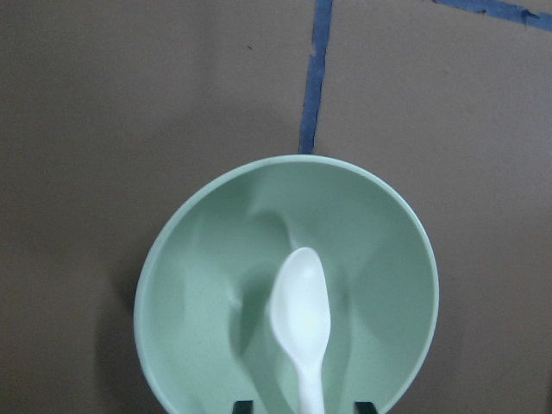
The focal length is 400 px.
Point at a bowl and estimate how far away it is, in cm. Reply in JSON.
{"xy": [198, 250], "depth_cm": 19.4}
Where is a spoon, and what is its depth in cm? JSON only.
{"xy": [302, 310], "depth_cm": 18.6}
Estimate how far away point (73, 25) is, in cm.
19.1
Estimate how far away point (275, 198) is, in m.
0.198
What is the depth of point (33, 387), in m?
0.206
